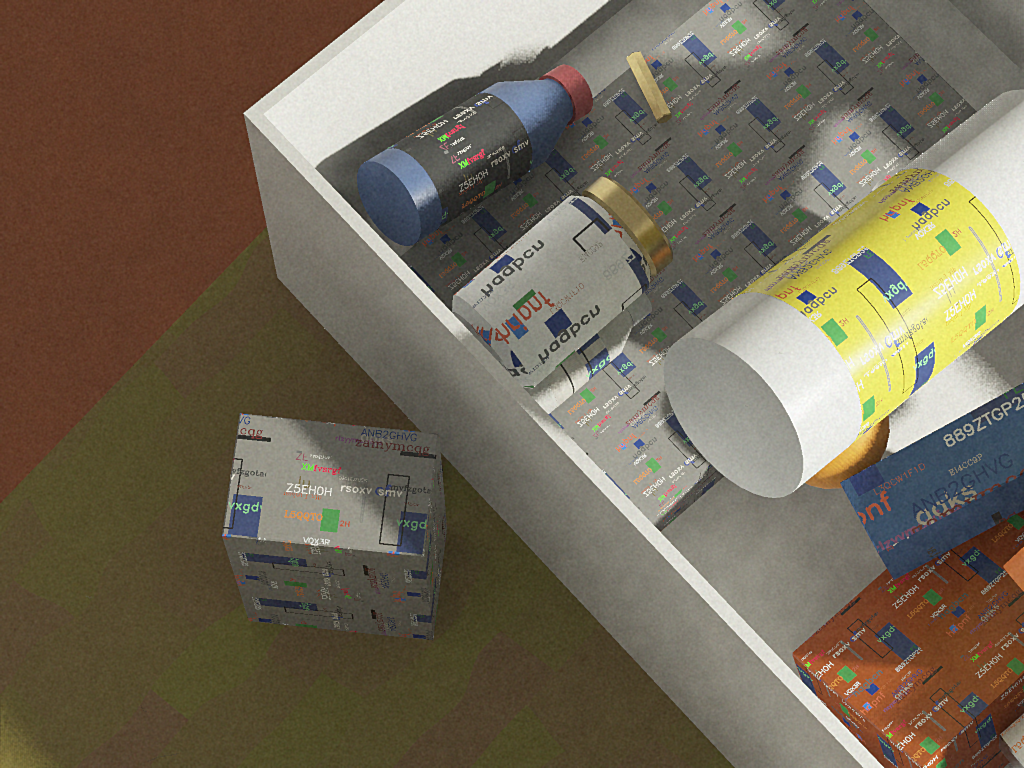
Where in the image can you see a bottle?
[469, 153]

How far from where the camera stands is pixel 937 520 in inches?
63.01

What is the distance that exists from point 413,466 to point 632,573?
0.119 m

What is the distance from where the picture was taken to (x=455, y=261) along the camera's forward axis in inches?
66.92

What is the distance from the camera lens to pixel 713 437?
4.917ft

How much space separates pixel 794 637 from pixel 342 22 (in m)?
1.235

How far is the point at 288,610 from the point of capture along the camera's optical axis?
5.471 ft

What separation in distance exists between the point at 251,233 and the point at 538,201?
3.449 ft

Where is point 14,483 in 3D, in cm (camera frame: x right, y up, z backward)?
(-41.5, -8.3, -266.1)

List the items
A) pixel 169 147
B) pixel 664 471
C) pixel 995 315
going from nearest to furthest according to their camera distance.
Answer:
pixel 995 315 < pixel 664 471 < pixel 169 147

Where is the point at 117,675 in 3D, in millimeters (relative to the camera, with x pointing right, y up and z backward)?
(-209, -154, -1689)

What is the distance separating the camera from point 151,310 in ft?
8.896

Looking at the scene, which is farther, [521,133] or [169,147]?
[169,147]

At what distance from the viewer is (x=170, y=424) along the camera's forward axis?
1735 millimetres

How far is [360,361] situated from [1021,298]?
0.386 metres

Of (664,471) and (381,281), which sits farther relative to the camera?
(664,471)

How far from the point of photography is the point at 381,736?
5.501 feet

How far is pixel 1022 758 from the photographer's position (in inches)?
61.97
